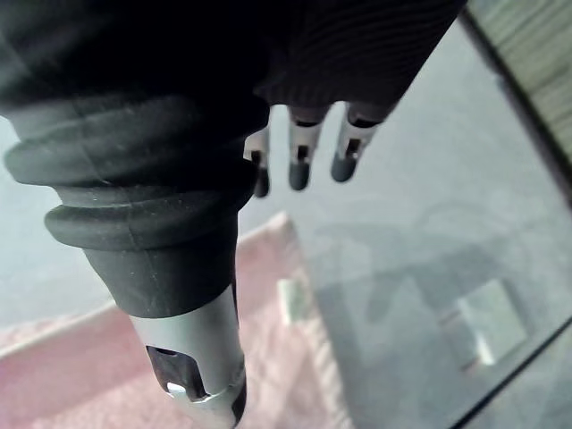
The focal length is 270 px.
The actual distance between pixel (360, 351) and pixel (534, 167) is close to 21.6 in.
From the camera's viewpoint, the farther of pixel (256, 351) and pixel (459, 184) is pixel (459, 184).
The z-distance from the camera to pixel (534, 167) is 21.0 in.
